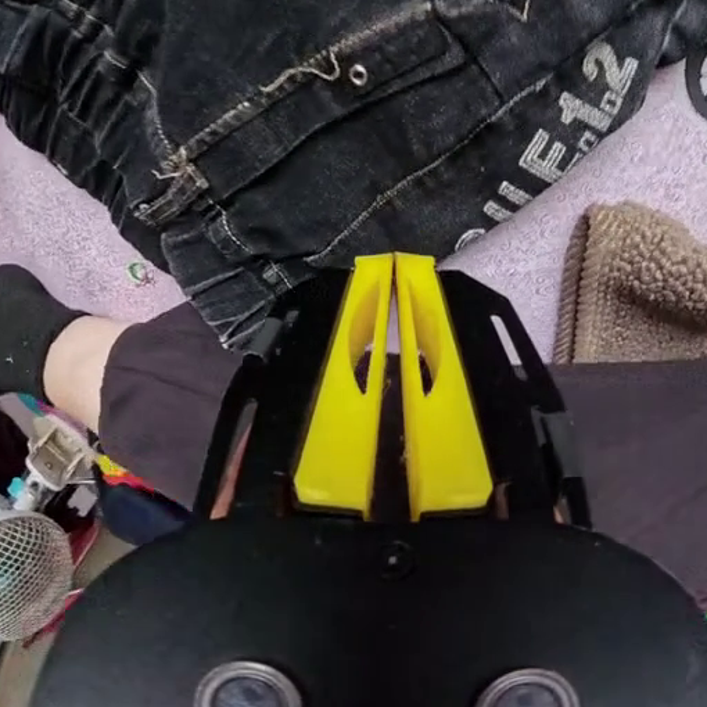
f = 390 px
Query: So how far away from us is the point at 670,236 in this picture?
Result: around 12.6 centimetres
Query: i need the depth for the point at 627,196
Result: around 14.1 centimetres
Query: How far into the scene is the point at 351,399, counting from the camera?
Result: around 8.2 centimetres
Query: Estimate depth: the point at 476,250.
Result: around 17.1 centimetres
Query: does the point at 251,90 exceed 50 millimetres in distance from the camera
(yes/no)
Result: yes
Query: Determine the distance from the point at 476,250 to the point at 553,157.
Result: around 5.9 centimetres
